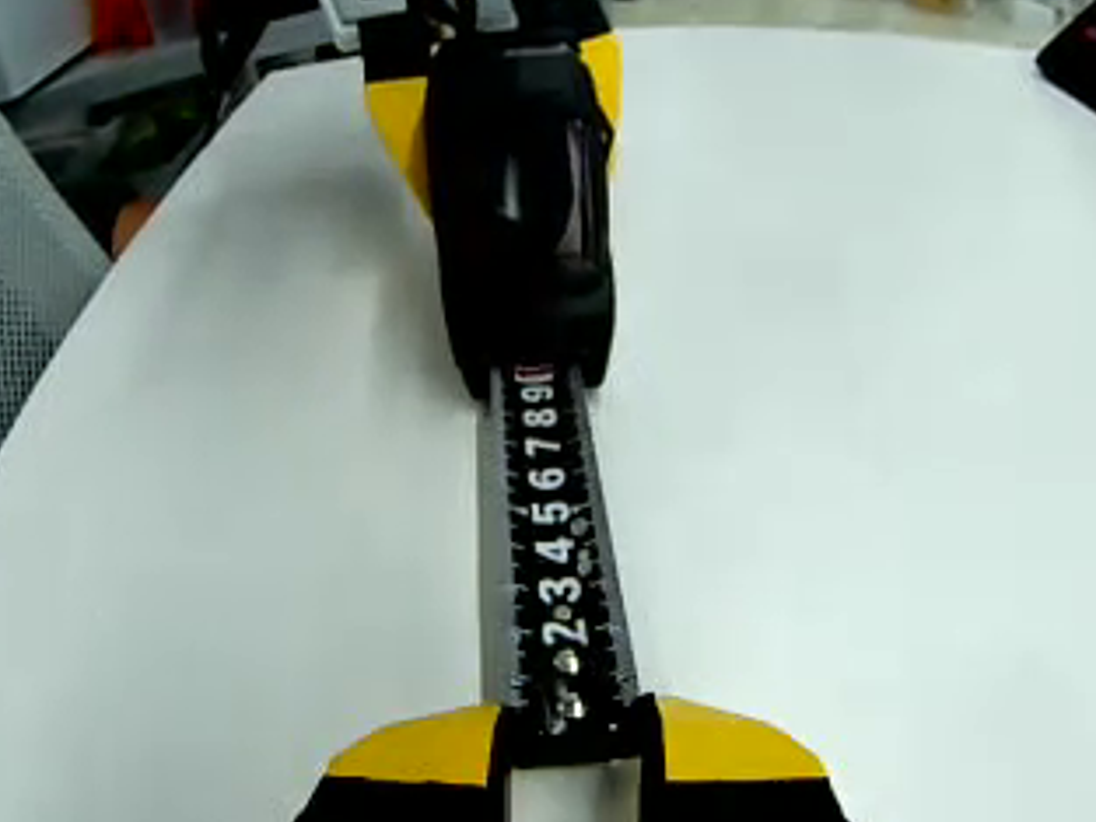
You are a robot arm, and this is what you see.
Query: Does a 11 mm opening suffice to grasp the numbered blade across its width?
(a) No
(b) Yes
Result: a
